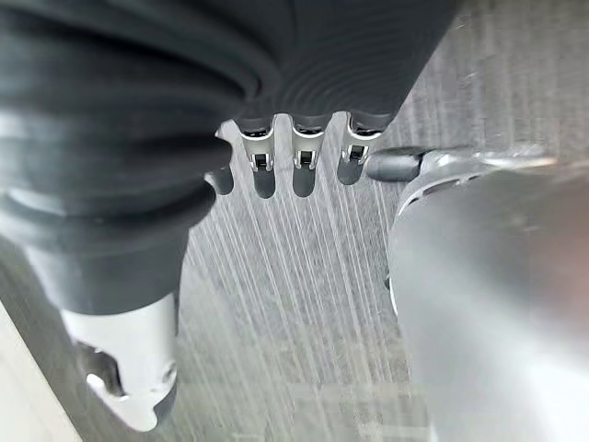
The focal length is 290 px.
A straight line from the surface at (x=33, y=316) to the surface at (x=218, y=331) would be 83 centimetres long.
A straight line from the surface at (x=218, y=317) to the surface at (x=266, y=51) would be 93 centimetres long.
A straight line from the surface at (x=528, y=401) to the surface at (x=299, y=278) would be 65 centimetres long.
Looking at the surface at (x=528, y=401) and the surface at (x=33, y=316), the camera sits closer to the surface at (x=528, y=401).
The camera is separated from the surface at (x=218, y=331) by 95 centimetres.
